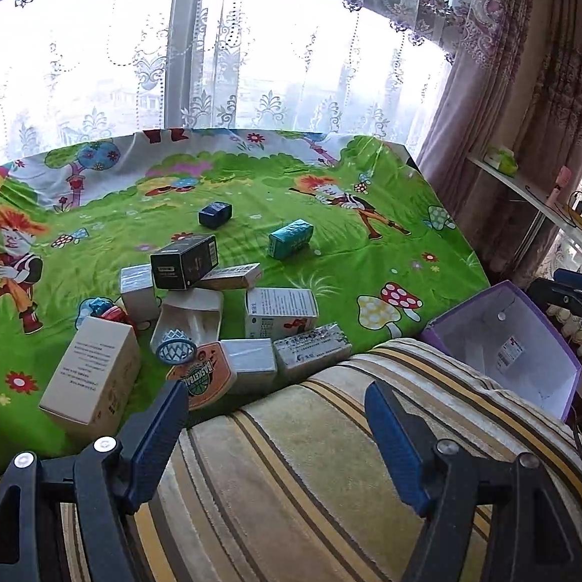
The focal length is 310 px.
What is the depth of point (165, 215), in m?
0.460
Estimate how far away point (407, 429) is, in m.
0.081
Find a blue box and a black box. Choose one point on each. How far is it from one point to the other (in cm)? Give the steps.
Blue box: at (214, 214), depth ≈ 42.9 cm
Black box: at (185, 260), depth ≈ 29.7 cm
Difference in the image plane ≈ 8.5 cm
Depth difference = 42.9 − 29.7 = 13.2 cm
Total distance = √(difference in the image plane² + depth difference²) = √(8.5² + 13.2²) = 15.7 cm
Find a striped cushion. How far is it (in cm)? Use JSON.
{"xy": [330, 481], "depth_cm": 15.0}
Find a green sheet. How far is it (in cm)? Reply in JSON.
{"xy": [380, 256], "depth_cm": 45.6}
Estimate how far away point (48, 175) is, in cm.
46.4
